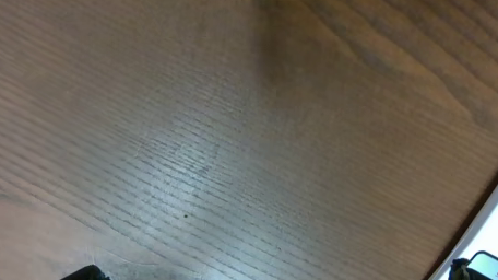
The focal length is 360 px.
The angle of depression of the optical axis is 80 deg.
